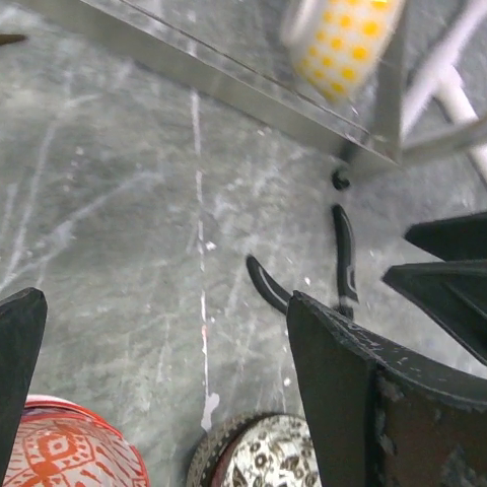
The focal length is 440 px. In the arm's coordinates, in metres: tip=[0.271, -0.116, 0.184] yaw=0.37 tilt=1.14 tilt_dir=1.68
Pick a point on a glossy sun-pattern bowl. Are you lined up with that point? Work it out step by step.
Glossy sun-pattern bowl: at (337, 30)
Where the gripper would land if lowered straight down: (46, 310)
Gap right in the image: about 0.154 m
Gap up in the image: about 0.193 m
Image right, in the arm's axes = (cos(yaw), sin(yaw)) = (cos(0.37), sin(0.37)) = (0.932, 0.362)
Image up, in the arm's axes = (-sin(yaw), cos(yaw)) = (-0.362, 0.932)
Move = gap right * image right + gap up * image up = 0.154 * (0.932, 0.362) + 0.193 * (-0.362, 0.932) = (0.074, 0.236) m
New position = tip + move = (0.271, -0.116) + (0.074, 0.236) = (0.345, 0.120) m
Distance to move = sqrt(0.074^2 + 0.236^2) = 0.247 m
Lined up (within 0.02 m)? 0.247 >= 0.02, so no
